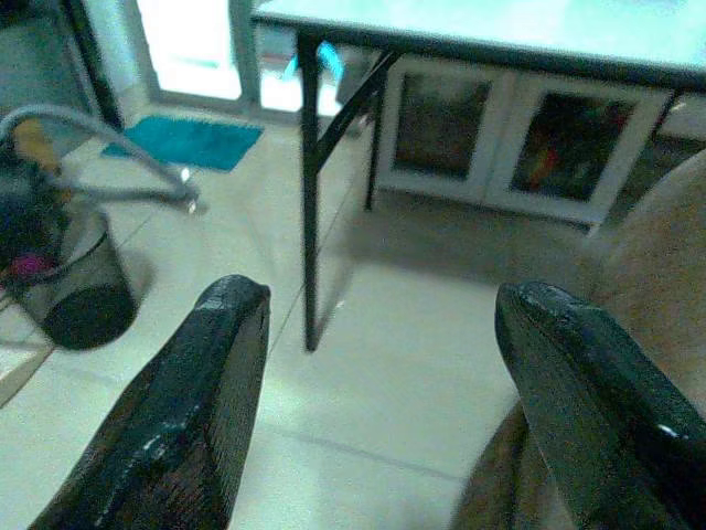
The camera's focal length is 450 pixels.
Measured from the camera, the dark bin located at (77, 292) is 90.2 cm away.
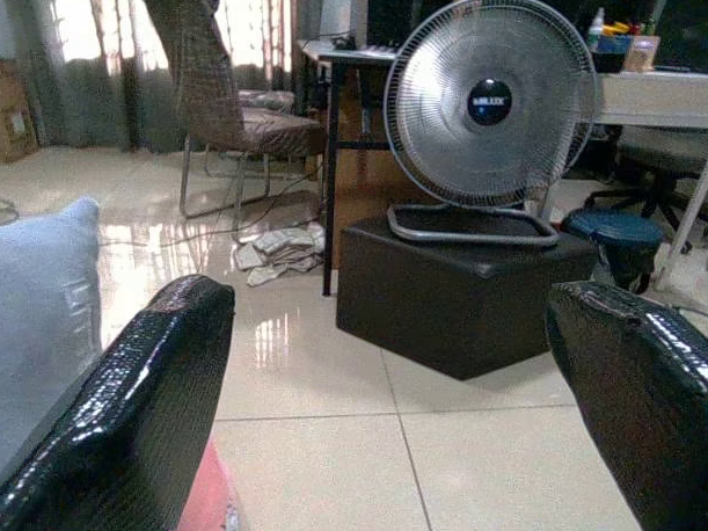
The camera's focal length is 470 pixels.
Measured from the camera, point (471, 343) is 103.0 cm away.
